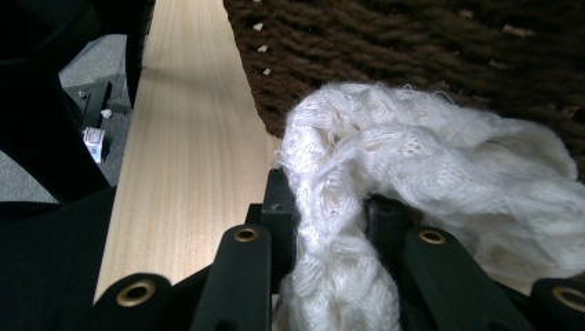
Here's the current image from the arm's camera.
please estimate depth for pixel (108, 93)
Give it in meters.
I'd estimate 1.097 m.
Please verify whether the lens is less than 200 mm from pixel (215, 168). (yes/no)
Yes
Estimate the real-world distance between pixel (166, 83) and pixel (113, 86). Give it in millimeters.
Around 1123 mm, point to point.
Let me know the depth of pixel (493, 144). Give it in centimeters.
7.1 cm, roughly.
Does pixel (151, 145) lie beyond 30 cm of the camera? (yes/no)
No
